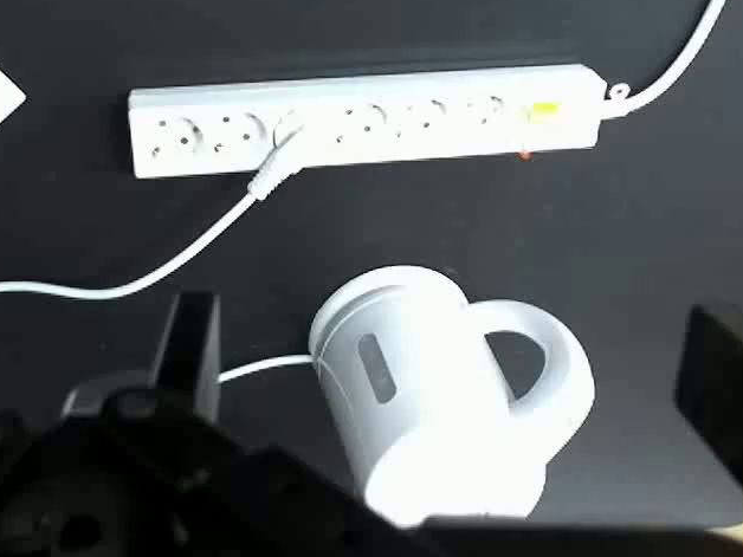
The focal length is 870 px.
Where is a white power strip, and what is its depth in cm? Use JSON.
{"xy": [479, 111], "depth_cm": 60.2}
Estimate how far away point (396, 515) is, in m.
0.558
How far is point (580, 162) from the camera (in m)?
0.667
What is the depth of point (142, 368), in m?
0.697
